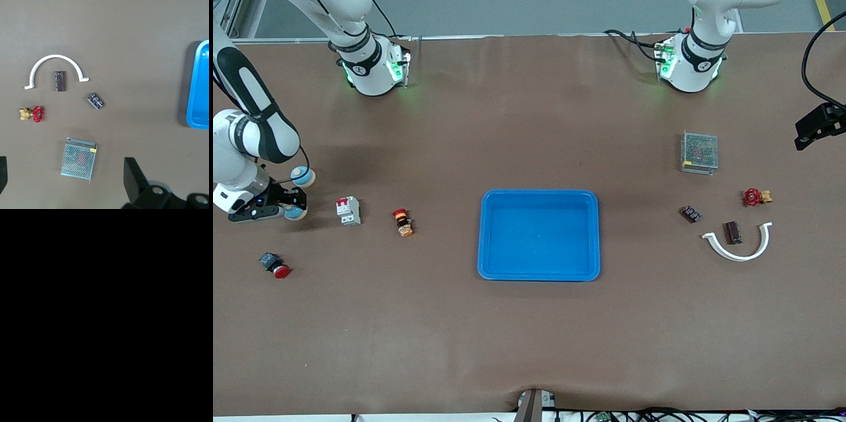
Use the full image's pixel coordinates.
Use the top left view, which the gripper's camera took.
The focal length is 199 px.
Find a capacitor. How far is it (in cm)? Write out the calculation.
Location: (60, 81)
Edges: (59, 71), (59, 91)
Size in the image = 91 - 71 = 20 px
True size ≈ 6.2 cm
Distance = focal length · true size / size in the image = 199 · 6.2 / 20 = 61.7 cm
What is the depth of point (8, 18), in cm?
60.6
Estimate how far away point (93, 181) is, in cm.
68.0
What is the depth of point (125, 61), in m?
0.606
